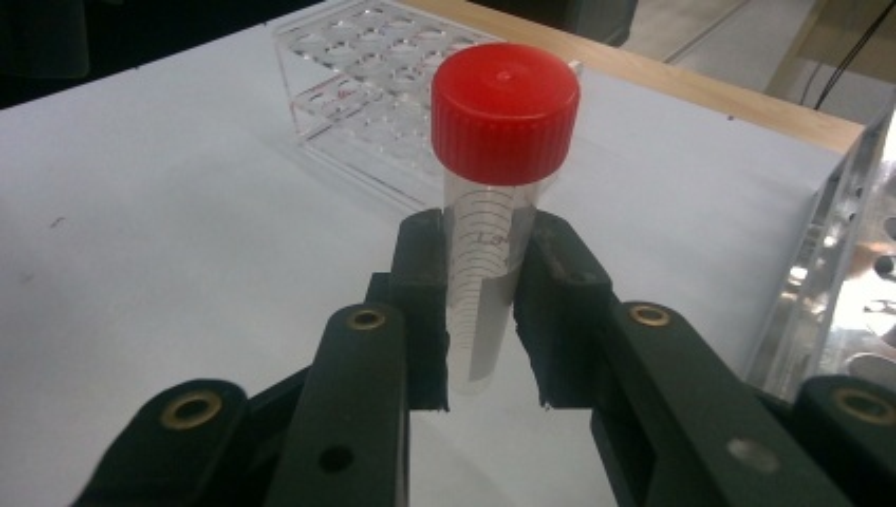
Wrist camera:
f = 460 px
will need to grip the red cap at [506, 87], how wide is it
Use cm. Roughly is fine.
2 cm.
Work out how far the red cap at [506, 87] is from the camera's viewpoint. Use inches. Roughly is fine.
2 in.
